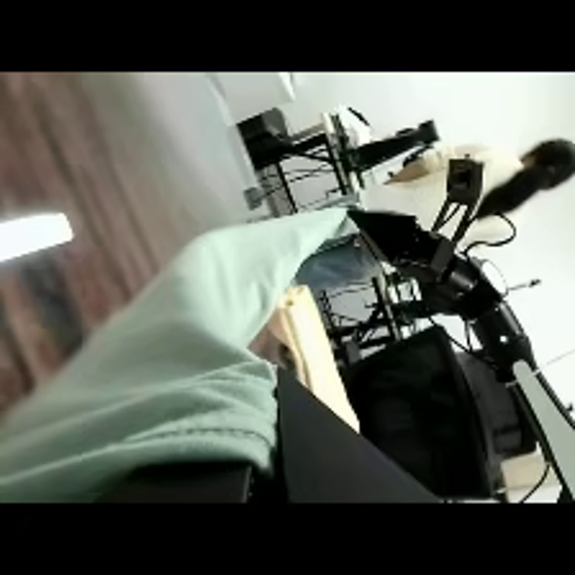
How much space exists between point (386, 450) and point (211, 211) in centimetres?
120.6

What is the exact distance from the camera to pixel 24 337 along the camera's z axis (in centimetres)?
47.7

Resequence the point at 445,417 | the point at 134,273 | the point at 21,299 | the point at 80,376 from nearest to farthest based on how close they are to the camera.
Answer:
1. the point at 80,376
2. the point at 21,299
3. the point at 134,273
4. the point at 445,417

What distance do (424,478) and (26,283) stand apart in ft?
5.269

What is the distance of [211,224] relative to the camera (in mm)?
945

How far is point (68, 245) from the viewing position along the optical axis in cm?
57.1

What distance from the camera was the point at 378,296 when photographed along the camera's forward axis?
10.101 feet

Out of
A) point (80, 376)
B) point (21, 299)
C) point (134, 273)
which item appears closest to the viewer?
point (80, 376)

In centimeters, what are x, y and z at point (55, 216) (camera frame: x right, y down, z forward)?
(-19.5, -7.4, 56.5)

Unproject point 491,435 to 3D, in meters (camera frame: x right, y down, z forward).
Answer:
(0.658, 0.406, 1.814)

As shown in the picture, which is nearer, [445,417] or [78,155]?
[78,155]

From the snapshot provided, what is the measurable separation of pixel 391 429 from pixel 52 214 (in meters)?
1.535

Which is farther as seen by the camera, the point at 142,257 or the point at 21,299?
the point at 142,257

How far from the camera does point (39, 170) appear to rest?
1.846 feet

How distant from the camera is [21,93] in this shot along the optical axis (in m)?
0.573

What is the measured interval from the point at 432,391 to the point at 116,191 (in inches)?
55.46

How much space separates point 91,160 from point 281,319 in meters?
0.448

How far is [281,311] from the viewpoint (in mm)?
1015

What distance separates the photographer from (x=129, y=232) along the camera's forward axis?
69.3 centimetres

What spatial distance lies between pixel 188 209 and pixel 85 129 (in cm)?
23.3

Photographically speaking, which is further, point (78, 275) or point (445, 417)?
point (445, 417)

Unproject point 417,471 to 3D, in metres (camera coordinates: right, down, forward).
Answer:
(0.451, 0.525, 1.863)

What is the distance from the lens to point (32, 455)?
12.4 cm
